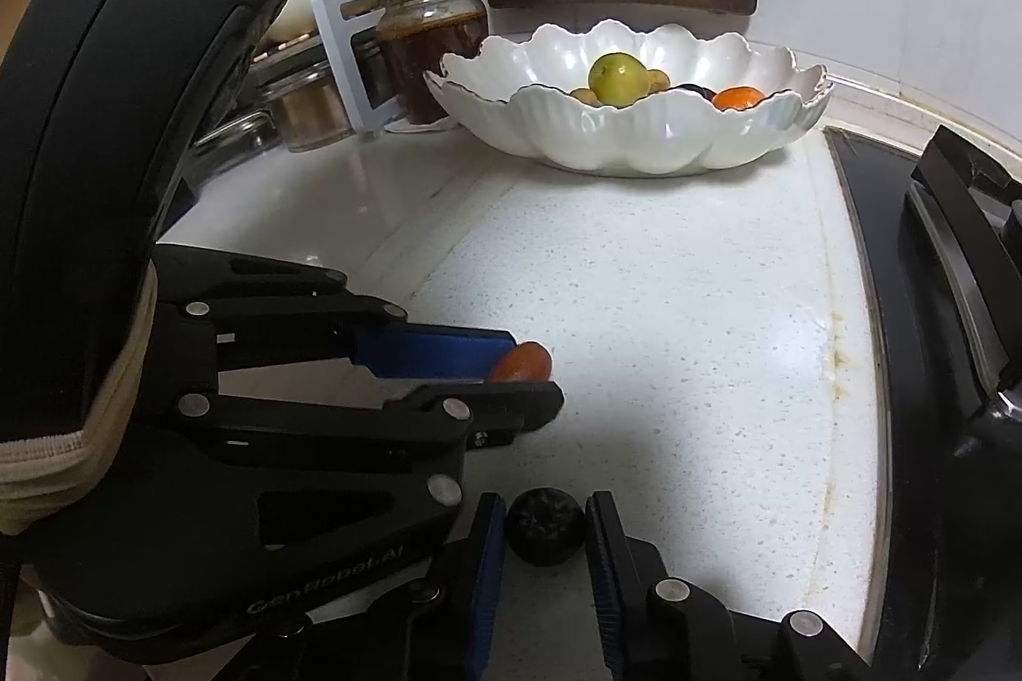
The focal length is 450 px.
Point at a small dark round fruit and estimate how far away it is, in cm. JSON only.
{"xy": [544, 519], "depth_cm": 11.6}
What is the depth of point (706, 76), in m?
0.318
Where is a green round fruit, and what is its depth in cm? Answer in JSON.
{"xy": [617, 78], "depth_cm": 28.1}
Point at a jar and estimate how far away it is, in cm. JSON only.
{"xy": [430, 19], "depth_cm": 27.4}
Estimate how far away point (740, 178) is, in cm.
24.1
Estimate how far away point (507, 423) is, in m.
0.125
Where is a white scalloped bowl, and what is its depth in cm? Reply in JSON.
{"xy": [503, 82], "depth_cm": 31.8}
